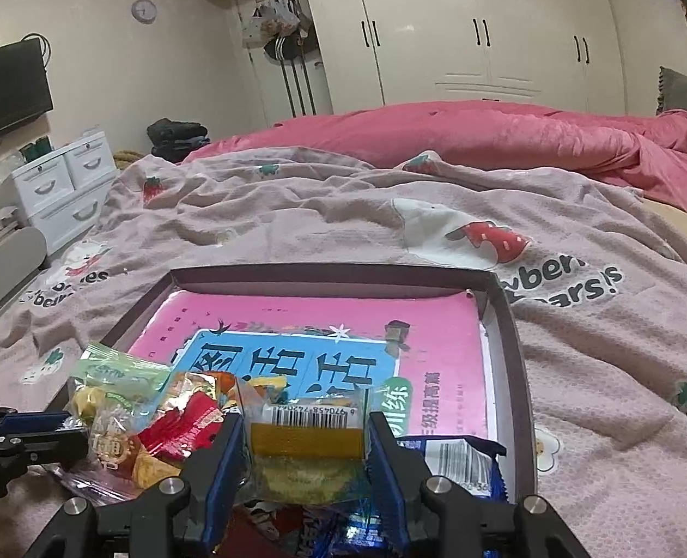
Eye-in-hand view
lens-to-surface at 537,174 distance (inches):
16.8
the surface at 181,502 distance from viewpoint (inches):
2.4
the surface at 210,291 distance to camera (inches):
12.3
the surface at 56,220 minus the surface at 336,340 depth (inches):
30.4
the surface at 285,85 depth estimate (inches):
113.8
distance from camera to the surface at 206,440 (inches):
4.2
